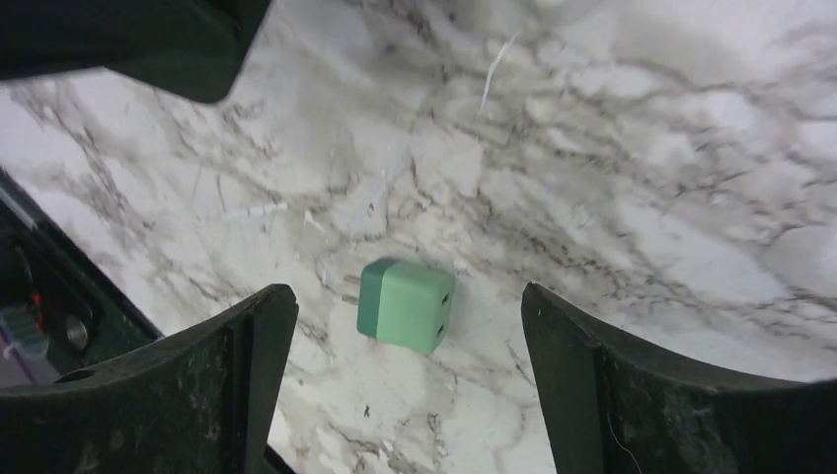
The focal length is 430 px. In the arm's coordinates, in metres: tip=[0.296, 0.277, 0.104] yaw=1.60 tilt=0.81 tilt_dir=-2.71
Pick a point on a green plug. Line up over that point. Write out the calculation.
Green plug: pixel (405, 298)
Going straight down, the gripper lands at: (475, 251)
Error right in the picture: about -0.030 m
Error up in the picture: about -0.022 m
Picture right, in the arm's axes = (cos(yaw), sin(yaw)) = (cos(1.60), sin(1.60)) = (-0.029, 1.000)
Picture up, in the arm's axes = (-sin(yaw), cos(yaw)) = (-1.000, -0.029)
Move = error right * picture right + error up * picture up = -0.030 * (-0.029, 1.000) + (-0.022) * (-1.000, -0.029) = (0.023, -0.029) m
Goal = tip + move = (0.296, 0.277) + (0.023, -0.029) = (0.319, 0.248) m
Distance to move = sqrt(0.023^2 + (-0.029)^2) = 0.037 m
Lined up to begin with (within 0.02 m)? 0.037 >= 0.02, so no
